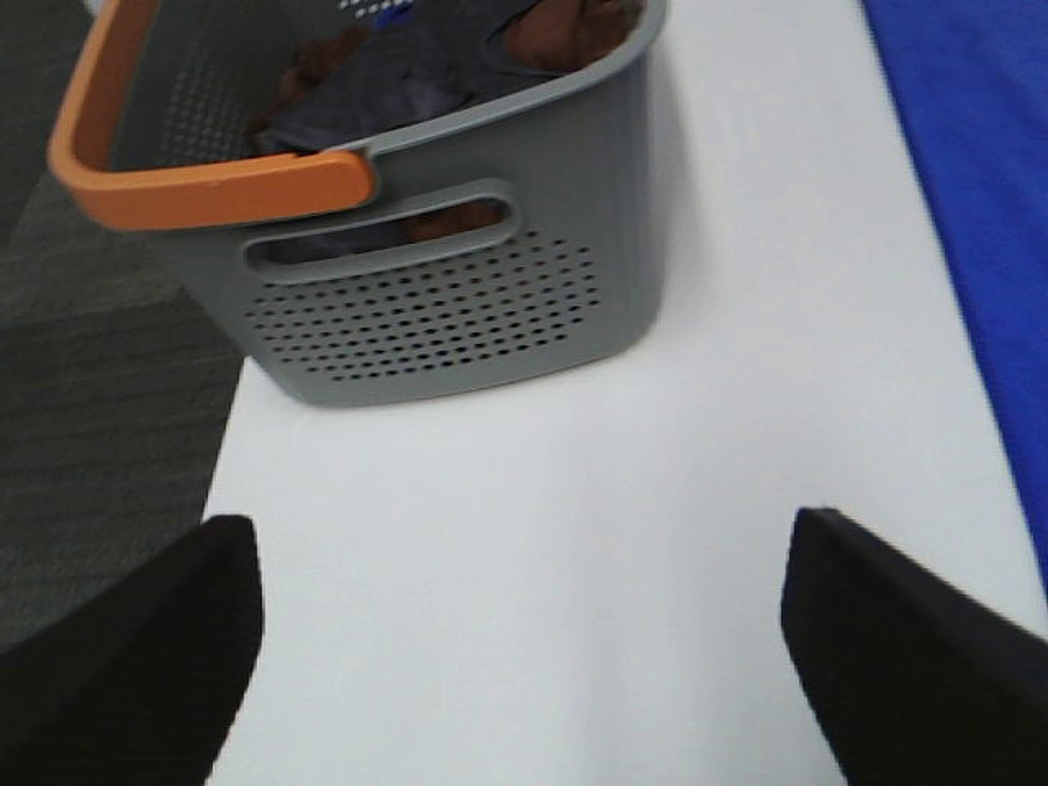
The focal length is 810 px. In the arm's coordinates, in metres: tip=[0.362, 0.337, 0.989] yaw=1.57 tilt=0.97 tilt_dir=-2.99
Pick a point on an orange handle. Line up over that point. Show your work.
Orange handle: pixel (180, 179)
Going straight down, the gripper lands at: (644, 779)
Offset right in the image ≈ -0.146 m
Offset up in the image ≈ 0.188 m
Image right, in the arm's axes = (cos(yaw), sin(yaw)) = (cos(1.57), sin(1.57)) = (0.001, 1.000)
Image up, in the arm's axes = (-sin(yaw), cos(yaw)) = (-1.000, 0.001)
Move = offset right * image right + offset up * image up = -0.146 * (0.001, 1.000) + 0.188 * (-1.000, 0.001) = (-0.188, -0.146) m
Target = tip + move = (0.362, 0.337) + (-0.188, -0.146) = (0.174, 0.191) m
Distance to move = sqrt((-0.188)^2 + (-0.146)^2) = 0.238 m
Already lined up (within 0.02 m)? 0.238 >= 0.02, so no
